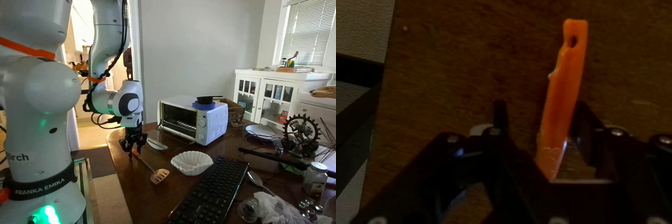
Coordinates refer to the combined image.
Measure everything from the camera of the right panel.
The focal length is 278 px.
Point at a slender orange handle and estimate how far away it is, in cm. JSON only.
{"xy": [565, 84], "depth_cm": 15.8}
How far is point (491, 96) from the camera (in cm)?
17.1
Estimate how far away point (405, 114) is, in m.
0.174
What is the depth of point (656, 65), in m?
0.167
